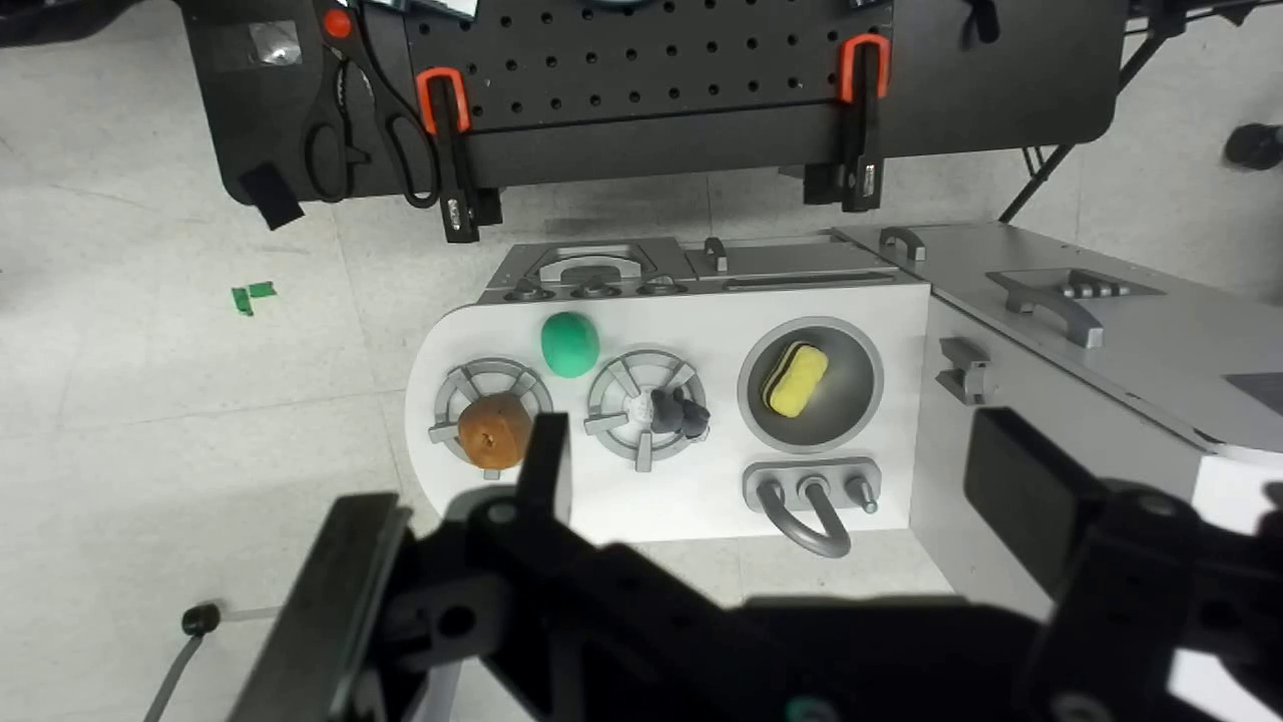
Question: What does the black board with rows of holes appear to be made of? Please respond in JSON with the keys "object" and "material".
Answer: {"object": "black perforated board", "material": "plastic or painted metal"}

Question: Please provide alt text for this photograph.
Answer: A top-down view of a toy kitchen counter with several small objects on it, seen past dark gripper parts.

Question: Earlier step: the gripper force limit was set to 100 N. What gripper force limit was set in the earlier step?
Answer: The gripper force limit was set to 100 N.

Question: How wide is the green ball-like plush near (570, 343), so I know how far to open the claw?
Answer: 61 millimetres

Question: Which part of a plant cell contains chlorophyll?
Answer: The chloroplasts

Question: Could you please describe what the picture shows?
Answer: The picture shows a white and grey play kitchen from above, with rounded green and brown objects near its burners, a dark object on one burner, a yellow and black item in its basin, and a black board clamped nearby.

